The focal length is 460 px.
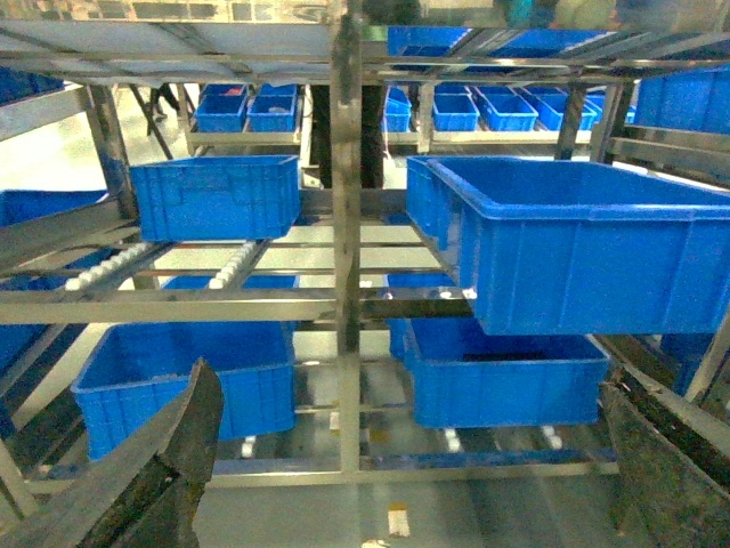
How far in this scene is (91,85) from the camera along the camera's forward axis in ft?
3.74

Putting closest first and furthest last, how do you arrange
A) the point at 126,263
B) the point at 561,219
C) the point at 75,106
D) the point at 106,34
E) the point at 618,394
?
the point at 618,394
the point at 561,219
the point at 106,34
the point at 126,263
the point at 75,106

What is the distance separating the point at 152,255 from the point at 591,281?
88.0 cm

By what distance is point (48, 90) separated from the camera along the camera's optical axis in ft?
3.55

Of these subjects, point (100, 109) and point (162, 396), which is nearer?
point (162, 396)

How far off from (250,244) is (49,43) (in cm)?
47.2

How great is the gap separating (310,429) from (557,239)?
1.03m

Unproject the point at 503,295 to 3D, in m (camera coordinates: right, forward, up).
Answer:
(0.158, 0.566, -0.013)

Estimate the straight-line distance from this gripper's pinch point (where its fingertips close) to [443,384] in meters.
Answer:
0.92

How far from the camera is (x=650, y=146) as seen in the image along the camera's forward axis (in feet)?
3.70

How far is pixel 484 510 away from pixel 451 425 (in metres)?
0.30

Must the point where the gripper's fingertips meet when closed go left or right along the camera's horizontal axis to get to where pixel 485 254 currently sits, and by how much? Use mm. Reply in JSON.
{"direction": "right", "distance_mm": 128}

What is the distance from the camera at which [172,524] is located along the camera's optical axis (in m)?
0.08

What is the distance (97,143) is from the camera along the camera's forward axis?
1259 millimetres

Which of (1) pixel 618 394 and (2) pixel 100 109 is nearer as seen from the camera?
(1) pixel 618 394

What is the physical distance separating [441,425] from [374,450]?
33.8 cm

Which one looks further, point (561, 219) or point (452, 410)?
point (452, 410)

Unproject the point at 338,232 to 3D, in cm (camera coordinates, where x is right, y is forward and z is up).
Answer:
(-5.3, 66.9, 7.6)

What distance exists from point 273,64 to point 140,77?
345mm

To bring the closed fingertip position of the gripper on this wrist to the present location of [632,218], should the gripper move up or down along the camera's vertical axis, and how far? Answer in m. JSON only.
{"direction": "up", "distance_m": 0.098}

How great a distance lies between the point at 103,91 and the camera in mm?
1168

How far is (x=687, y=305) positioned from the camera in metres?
0.59

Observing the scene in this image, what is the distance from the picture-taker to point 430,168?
90.5cm

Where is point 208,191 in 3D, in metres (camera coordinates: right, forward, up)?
(-0.351, 0.973, 0.198)

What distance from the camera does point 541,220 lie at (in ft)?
1.73

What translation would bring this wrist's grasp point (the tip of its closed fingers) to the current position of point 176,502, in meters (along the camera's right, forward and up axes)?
(-0.045, -0.015, -0.018)

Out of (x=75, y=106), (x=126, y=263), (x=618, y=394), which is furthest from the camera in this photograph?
(x=75, y=106)
